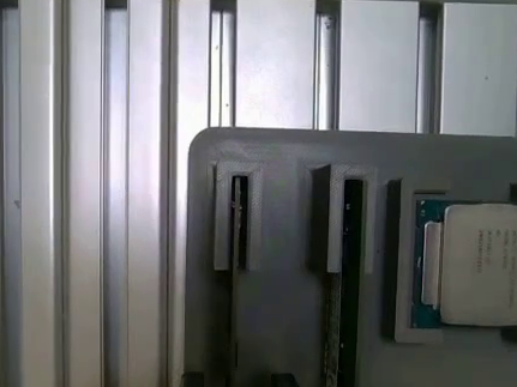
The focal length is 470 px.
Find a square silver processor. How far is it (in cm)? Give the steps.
Location: (496, 243)
Edges: (492, 326), (497, 204)
Span in the image = √((497 - 492)² + (326 - 204)²) = 122 px
Physical span ≈ 4.2 cm
Distance = focal length × physical span / span in the image = 470 × 4.2 / 122 = 16.2 cm
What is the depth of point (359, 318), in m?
0.150
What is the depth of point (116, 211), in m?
0.182
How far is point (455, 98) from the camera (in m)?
0.180
